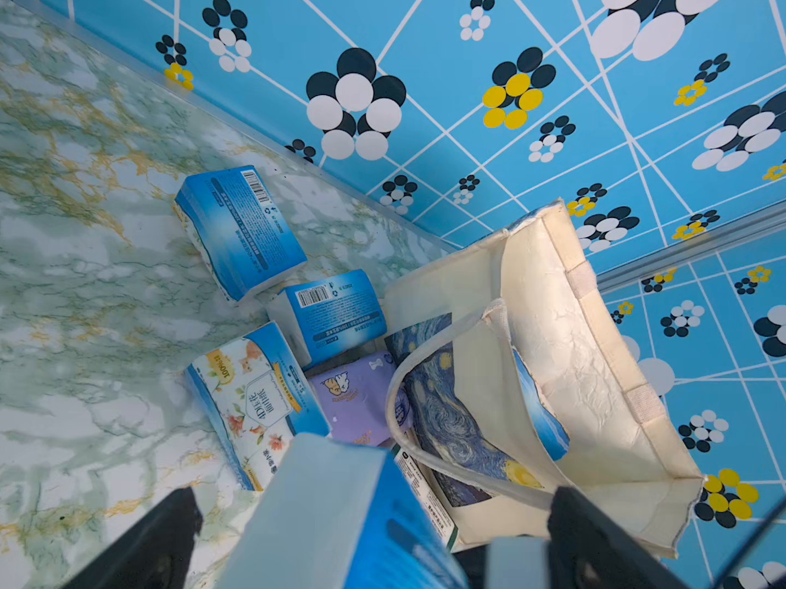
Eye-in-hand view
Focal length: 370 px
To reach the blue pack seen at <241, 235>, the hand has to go left.
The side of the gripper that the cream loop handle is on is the right.
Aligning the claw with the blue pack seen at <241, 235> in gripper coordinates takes 141 millimetres left and 39 millimetres down.
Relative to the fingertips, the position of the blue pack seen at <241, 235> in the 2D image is higher.
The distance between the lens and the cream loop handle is 374 millimetres.
